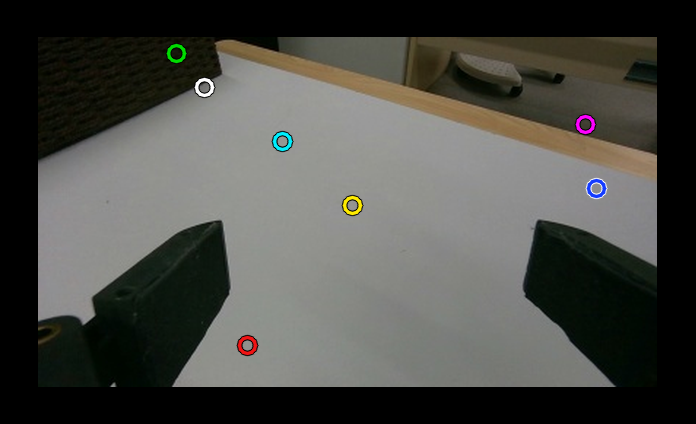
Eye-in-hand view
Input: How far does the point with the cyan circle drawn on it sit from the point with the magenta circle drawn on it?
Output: 1.567m
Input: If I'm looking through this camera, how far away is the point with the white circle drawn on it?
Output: 0.479m
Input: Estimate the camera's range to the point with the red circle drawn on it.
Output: 0.212m
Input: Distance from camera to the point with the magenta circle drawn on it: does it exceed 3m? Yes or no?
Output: No
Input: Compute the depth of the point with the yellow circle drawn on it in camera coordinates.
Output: 0.302m
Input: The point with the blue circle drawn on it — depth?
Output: 0.313m
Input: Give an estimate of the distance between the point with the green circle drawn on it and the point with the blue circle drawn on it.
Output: 0.534m
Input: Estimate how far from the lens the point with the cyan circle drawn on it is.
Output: 0.378m
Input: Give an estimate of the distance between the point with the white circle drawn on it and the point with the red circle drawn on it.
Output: 0.413m
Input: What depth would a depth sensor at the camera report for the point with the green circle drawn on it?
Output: 0.433m
